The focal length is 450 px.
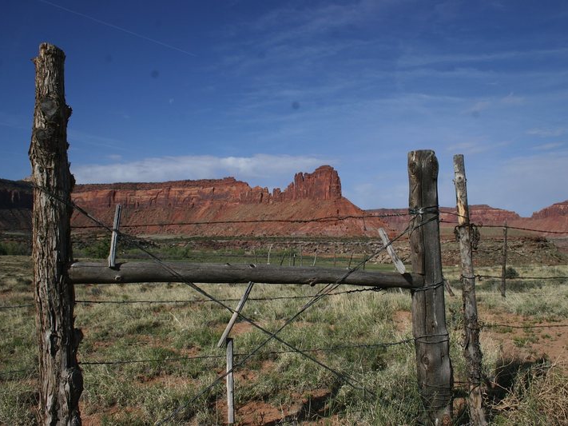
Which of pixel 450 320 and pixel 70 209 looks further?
pixel 450 320

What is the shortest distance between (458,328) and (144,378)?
530 cm

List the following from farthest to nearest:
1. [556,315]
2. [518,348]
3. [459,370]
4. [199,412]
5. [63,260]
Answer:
[556,315] → [518,348] → [459,370] → [199,412] → [63,260]

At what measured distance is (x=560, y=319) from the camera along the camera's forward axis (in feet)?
32.2

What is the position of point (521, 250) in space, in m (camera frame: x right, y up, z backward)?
(21.41, -3.40, -40.05)

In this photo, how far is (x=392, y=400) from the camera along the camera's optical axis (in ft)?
14.3

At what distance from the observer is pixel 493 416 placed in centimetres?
420

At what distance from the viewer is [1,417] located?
4.52 meters

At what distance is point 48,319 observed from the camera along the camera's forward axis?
128 inches

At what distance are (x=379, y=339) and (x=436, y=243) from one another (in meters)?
3.79

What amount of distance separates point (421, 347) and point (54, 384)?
2.95 metres

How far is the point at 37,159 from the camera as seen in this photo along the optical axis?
3285mm

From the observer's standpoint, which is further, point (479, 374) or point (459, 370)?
point (459, 370)

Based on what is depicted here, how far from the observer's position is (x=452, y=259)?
42.1 meters

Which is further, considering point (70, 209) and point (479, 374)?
point (479, 374)

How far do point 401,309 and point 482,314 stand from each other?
2111 millimetres

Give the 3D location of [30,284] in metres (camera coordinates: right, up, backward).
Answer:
(-10.61, -2.99, -18.90)

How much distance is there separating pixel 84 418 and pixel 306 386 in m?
2.50

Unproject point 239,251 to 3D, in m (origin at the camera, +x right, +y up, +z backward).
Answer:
(-5.77, -4.97, -57.93)

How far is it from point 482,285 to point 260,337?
1411 cm

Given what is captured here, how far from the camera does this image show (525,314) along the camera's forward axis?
10.5 m

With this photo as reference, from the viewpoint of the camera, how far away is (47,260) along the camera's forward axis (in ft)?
10.7

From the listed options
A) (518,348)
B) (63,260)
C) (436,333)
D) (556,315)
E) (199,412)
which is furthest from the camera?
(556,315)
